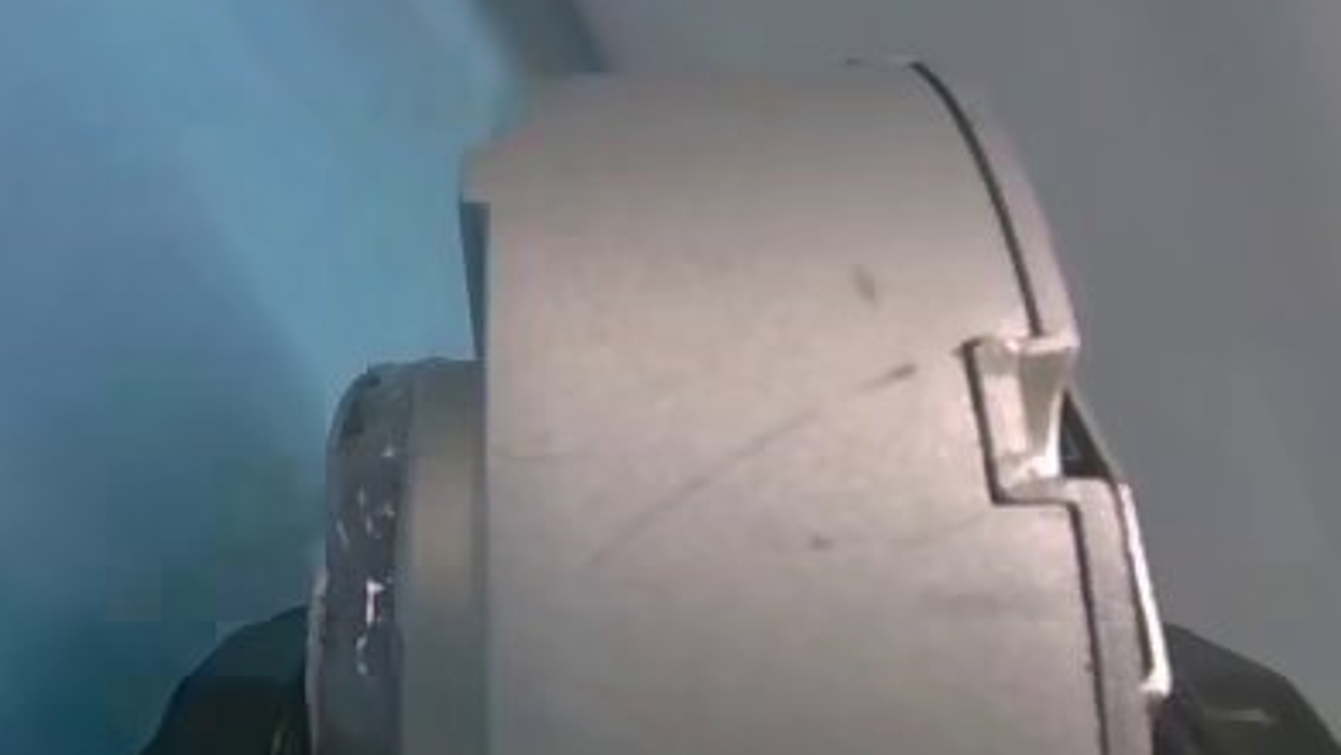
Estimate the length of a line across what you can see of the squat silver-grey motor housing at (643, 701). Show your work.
Real span ~ 4.3 cm
Edges: (313, 701), (1147, 701)
Span in pixels = 1147 - 313 = 834 px
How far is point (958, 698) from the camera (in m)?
0.06
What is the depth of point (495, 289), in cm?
7.2
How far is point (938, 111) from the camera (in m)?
0.08
